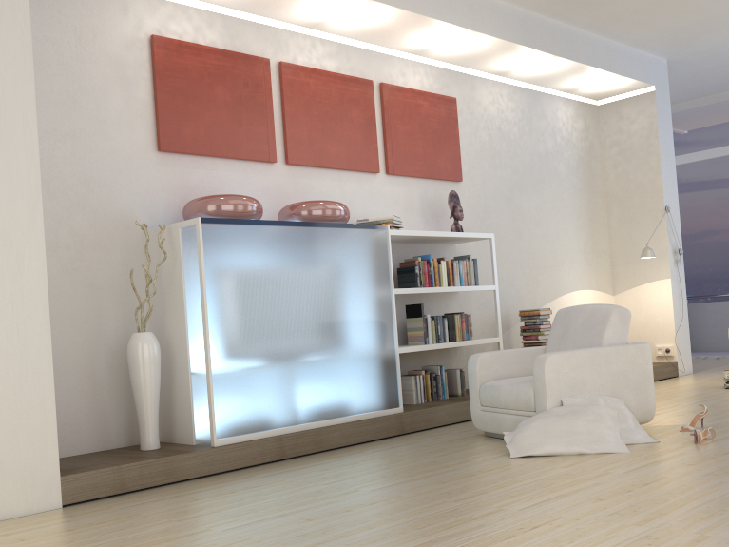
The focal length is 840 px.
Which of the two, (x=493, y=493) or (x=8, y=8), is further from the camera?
(x=8, y=8)

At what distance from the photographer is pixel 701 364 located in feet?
35.1

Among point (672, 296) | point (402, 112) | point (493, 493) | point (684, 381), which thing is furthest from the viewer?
point (672, 296)

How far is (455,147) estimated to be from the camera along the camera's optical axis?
796cm

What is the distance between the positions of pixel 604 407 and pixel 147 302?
9.83ft

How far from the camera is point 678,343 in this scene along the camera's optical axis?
9.31 metres

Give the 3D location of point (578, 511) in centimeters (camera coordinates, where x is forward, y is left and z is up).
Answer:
(346, -89, -98)

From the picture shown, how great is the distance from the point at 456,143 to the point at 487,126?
58 cm

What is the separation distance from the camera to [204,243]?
16.9 ft

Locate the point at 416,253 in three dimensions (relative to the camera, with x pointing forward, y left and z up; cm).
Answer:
(750, -46, 18)

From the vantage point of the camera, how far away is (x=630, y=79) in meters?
9.12

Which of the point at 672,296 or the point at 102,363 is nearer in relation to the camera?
the point at 102,363

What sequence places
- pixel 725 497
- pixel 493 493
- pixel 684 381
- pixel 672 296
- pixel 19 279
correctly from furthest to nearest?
pixel 672 296 > pixel 684 381 > pixel 19 279 > pixel 493 493 > pixel 725 497

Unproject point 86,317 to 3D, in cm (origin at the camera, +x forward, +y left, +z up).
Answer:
(528, 175, -28)

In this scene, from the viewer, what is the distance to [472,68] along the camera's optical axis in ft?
27.2

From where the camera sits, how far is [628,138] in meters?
9.67

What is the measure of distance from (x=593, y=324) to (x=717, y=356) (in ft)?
22.4

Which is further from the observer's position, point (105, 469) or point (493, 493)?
point (105, 469)

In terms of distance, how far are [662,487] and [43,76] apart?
167 inches

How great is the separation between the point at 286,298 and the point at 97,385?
132 cm

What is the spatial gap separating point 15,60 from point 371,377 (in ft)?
10.1

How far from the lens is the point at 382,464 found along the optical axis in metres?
4.95

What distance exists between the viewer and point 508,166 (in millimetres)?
8585
